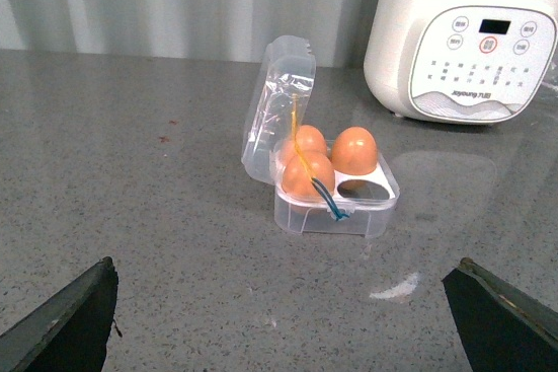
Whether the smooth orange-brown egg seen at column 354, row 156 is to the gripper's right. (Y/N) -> Y.
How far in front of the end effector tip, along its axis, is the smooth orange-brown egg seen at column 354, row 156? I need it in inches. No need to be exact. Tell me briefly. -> 9 inches more.
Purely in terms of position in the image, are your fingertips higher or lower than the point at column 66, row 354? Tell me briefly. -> In the image, the fingertips appear higher than the point at column 66, row 354.
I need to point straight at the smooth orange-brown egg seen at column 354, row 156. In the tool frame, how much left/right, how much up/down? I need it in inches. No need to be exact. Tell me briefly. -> Shift 3 inches to the right and 3 inches down.
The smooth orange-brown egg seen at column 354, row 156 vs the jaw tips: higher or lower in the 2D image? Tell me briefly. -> In the 2D image, the smooth orange-brown egg seen at column 354, row 156 appears higher than the jaw tips.
